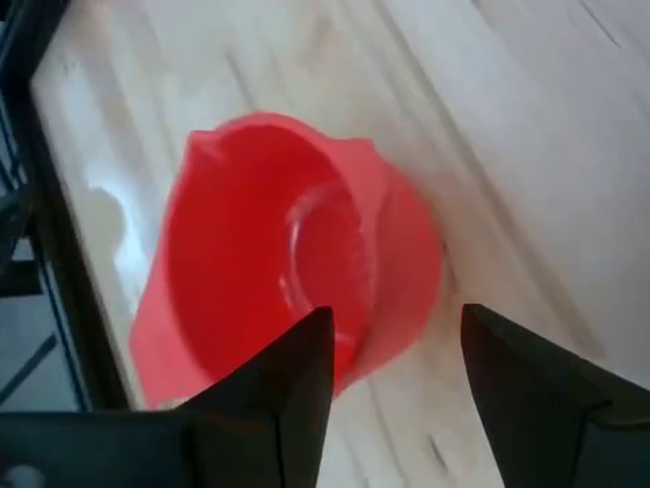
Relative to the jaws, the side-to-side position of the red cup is four centimetres left.
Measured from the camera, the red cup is seventeen centimetres away.
